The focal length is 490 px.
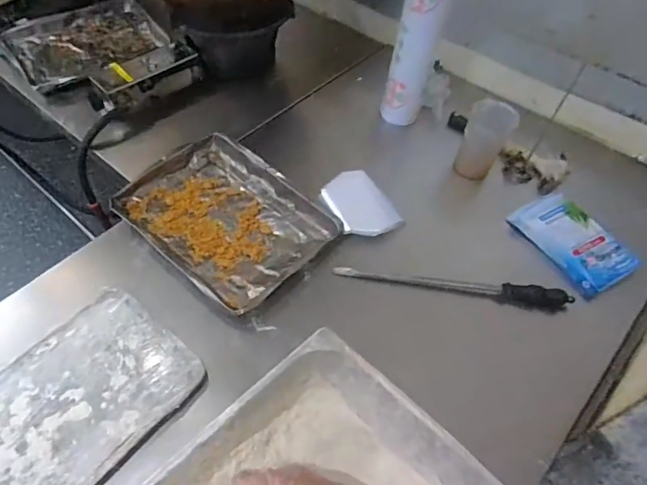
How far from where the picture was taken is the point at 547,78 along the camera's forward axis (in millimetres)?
1200

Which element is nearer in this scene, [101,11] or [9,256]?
[101,11]

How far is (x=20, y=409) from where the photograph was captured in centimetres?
66.5

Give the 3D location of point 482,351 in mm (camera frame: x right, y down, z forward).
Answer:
(268, 189, 888)

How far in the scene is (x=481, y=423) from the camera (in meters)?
0.87

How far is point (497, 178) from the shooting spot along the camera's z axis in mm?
1114

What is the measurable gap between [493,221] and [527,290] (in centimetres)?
31.8

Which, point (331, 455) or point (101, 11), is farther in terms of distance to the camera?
point (101, 11)

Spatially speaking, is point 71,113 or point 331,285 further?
point 71,113

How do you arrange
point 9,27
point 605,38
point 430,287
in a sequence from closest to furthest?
point 430,287
point 605,38
point 9,27

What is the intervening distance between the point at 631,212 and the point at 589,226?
31.1 cm

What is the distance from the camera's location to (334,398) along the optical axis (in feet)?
2.30

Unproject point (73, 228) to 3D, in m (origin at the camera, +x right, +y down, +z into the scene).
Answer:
(-1.044, -0.055, 1.950)

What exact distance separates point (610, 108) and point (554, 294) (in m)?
0.52

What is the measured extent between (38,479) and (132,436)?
0.13 meters

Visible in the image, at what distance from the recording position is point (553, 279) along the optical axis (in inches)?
37.22

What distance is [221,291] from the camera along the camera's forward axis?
832 millimetres

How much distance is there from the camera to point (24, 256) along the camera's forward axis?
1.85m

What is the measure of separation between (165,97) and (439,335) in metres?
0.87

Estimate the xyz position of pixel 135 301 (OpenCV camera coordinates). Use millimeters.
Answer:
(-315, 99, 789)

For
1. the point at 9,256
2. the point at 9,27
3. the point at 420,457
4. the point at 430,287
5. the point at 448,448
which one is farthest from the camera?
the point at 9,256

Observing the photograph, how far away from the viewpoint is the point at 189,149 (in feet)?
3.33

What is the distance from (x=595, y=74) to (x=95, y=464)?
119.7 centimetres
